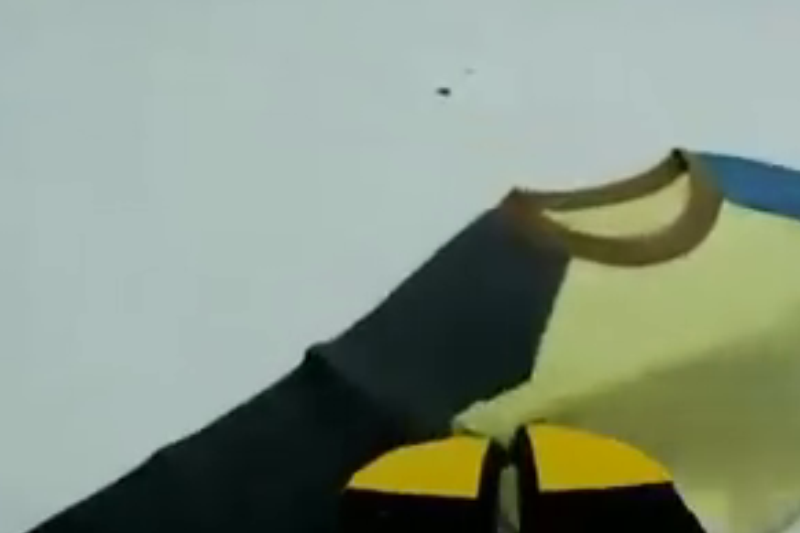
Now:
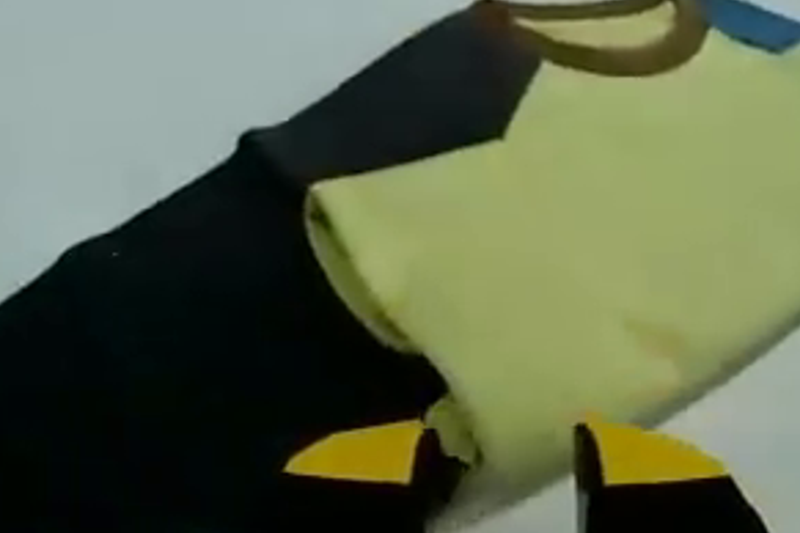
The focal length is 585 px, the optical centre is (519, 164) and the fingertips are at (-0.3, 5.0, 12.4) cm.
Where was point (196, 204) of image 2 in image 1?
[272, 414]
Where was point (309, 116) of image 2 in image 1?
[365, 328]
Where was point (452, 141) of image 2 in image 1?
[496, 353]
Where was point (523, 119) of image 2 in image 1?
[558, 323]
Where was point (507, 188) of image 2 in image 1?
[548, 399]
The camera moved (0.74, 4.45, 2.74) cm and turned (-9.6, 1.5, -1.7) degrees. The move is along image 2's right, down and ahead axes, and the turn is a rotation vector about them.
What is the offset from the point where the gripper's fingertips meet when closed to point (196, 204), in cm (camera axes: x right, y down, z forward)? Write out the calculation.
Same point in image 1: (272, 414)
Lens distortion: too large to triangulate
Depth ~ 17.3 cm
Right of the camera ~ -10.8 cm
Down from the camera ~ 1.3 cm
Offset = (right, down, depth) - fingertips = (-10.8, 1.3, 17.3) - (-0.3, 5.0, 12.4) = (-10.5, -3.7, 4.9) cm
Would the fingertips close on that exact spot? no
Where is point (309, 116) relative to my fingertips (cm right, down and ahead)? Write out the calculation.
Same point in image 1: (365, 328)
Lens distortion: too large to triangulate
Depth ~ 21.0 cm
Right of the camera ~ -7.9 cm
Down from the camera ~ -1.8 cm
Offset = (right, down, depth) - fingertips = (-7.9, -1.8, 21.0) - (-0.3, 5.0, 12.4) = (-7.6, -6.8, 8.6) cm
Would the fingertips close on that exact spot? no
